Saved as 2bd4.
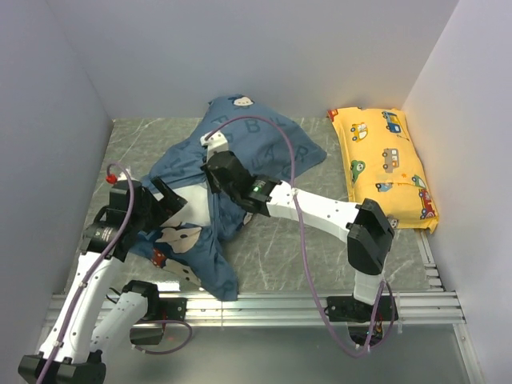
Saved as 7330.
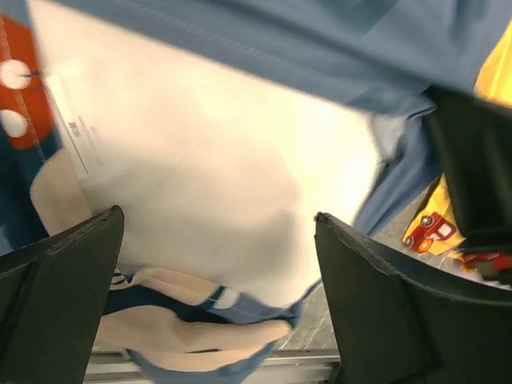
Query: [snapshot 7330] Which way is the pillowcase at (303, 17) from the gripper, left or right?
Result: right
